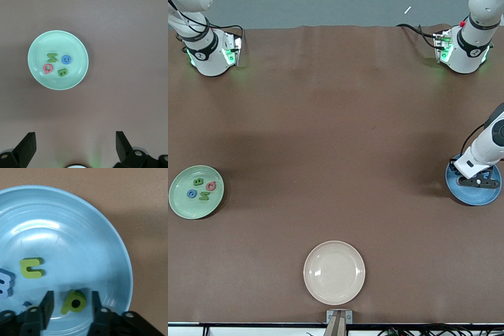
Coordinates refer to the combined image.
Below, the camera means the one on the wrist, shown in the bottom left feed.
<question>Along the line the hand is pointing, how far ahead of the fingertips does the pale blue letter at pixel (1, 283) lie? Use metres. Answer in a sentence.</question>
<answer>The forward distance from the fingertips along the gripper's pointing direction to the pale blue letter at pixel (1, 283) is 0.006 m.</answer>
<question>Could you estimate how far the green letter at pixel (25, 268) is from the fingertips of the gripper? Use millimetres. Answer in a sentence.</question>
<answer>The green letter at pixel (25, 268) is located 68 mm from the end effector's fingertips.</answer>
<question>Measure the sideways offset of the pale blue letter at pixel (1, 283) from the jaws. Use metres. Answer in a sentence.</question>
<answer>Laterally, the pale blue letter at pixel (1, 283) lies away from the gripper tips by 0.086 m to the left.</answer>
